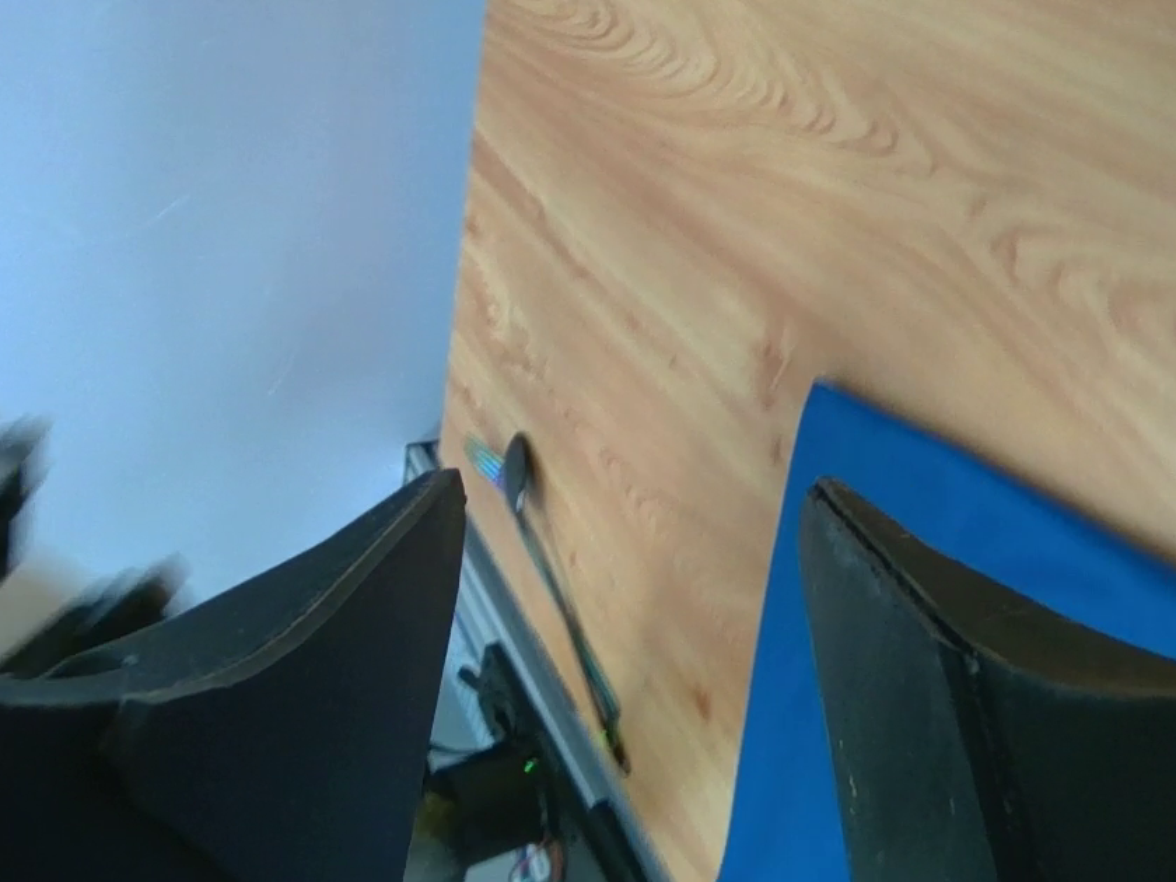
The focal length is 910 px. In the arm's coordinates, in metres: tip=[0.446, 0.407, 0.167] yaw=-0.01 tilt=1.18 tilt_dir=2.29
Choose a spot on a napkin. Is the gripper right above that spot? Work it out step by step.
Napkin: pixel (777, 682)
Where the gripper would land: (1133, 409)
Error right in the image ≈ -0.142 m
Error up in the image ≈ -0.130 m
Image right, in the arm's axes = (cos(yaw), sin(yaw)) = (cos(-0.01), sin(-0.01)) = (1.000, -0.010)
Image up, in the arm's axes = (-sin(yaw), cos(yaw)) = (0.010, 1.000)
Move = error right · image right + error up · image up = -0.142 · (1.000, -0.010) + (-0.130) · (0.010, 1.000) = (-0.143, -0.129) m
Target = tip + move = (0.446, 0.407) + (-0.143, -0.129) = (0.303, 0.278) m
Length of the move = √((-0.143)² + (-0.129)²) = 0.193 m
Lined up (within 0.02 m)? 0.193 ≥ 0.02, so no
